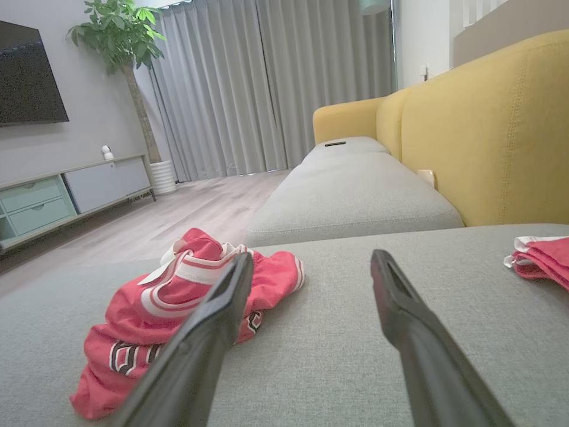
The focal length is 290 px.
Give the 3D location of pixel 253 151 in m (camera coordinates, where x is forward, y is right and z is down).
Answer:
(4.153, -0.415, -0.849)

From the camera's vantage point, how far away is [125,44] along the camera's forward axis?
3.290 meters

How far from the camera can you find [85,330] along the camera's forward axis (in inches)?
14.07

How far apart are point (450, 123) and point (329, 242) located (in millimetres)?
580

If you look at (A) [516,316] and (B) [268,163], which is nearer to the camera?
(A) [516,316]

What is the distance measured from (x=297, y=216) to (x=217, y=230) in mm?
1287

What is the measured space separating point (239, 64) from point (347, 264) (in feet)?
13.129

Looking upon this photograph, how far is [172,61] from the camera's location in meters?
3.996

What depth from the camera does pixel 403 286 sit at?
85 mm

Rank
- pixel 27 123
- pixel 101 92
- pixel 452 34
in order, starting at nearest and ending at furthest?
pixel 452 34 < pixel 27 123 < pixel 101 92

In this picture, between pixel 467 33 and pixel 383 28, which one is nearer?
pixel 467 33

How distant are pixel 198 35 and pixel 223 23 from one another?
1.160ft

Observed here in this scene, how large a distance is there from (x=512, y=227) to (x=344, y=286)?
33.7 centimetres

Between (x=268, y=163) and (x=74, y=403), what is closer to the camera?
(x=74, y=403)

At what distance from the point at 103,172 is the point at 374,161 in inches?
94.56

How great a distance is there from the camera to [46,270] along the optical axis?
178.4 cm

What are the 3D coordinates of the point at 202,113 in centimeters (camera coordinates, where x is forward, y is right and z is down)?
(413.5, -109.8, -133.9)

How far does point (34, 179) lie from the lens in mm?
2105

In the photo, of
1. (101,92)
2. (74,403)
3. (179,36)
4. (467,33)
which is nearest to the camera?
(74,403)

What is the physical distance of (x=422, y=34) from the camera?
7.122 ft

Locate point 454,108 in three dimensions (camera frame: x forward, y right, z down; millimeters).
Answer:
(764, 454, -283)

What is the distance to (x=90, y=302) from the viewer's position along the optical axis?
428mm

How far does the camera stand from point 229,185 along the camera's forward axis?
353.7 cm
